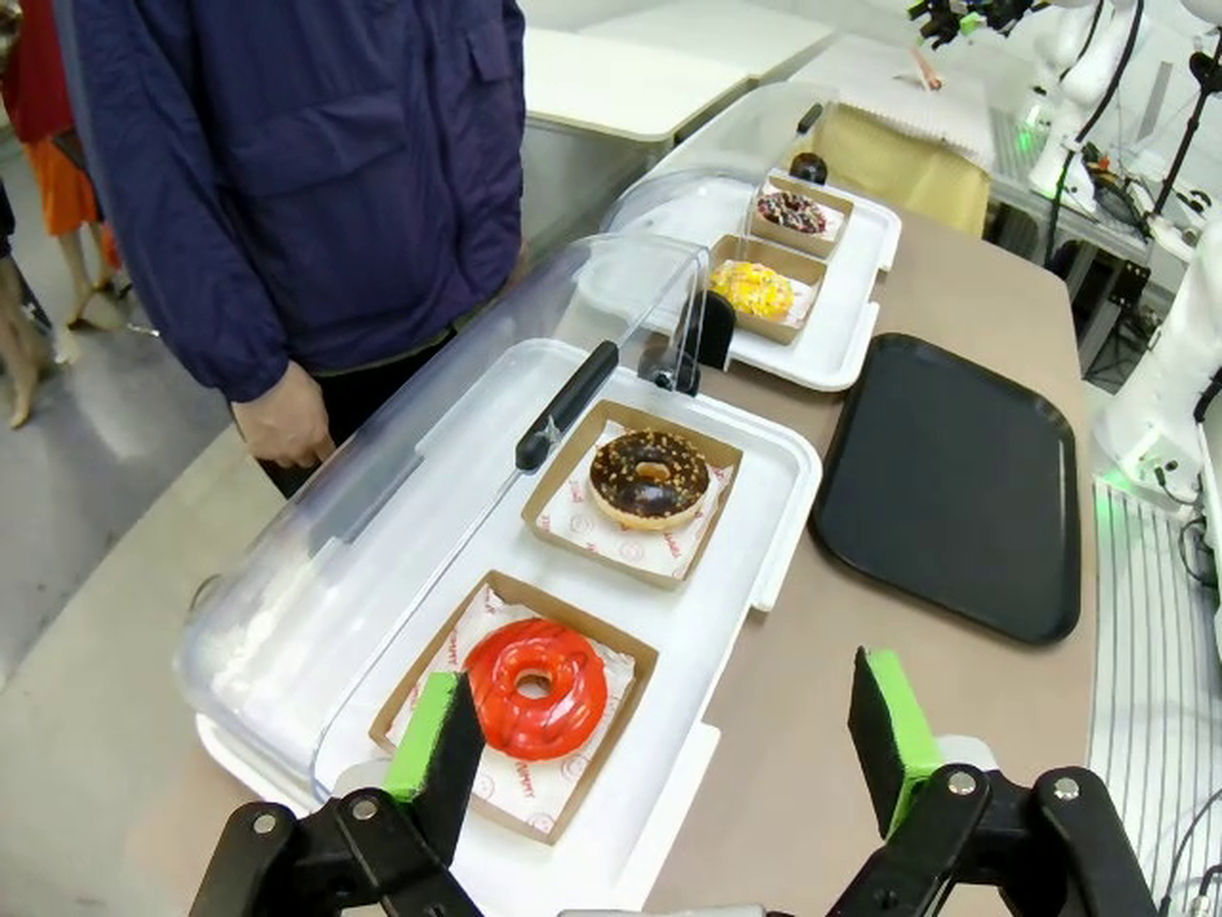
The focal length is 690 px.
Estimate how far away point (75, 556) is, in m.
1.387
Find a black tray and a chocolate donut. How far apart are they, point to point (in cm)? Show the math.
Black tray: at (948, 497), depth ≈ 58.6 cm
Chocolate donut: at (646, 476), depth ≈ 53.5 cm
Gap across the image ≈ 28.3 cm
Depth gap = 58.6 - 53.5 = 5.1 cm
Straight-line distance = √(gap across the image² + depth gap²) = √(28.3² + 5.1²) = 28.8 cm
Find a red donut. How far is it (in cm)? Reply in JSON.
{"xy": [548, 726], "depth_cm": 38.7}
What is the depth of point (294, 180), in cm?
47.8
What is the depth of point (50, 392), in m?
1.757
